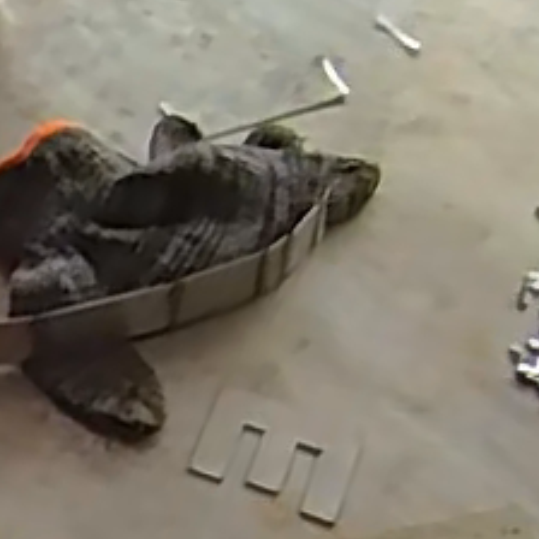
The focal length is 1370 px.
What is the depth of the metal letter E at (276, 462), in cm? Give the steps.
Endpoints: (203, 424), (350, 480)
Physical size ≈ 5.5 cm
Size in the image = sqrt((350 - 203)^2 + (480 - 424)^2) = 157 px
Depth = focal length * physical size / size in the image = 1370 * 5.5 / 157 = 48.0 cm
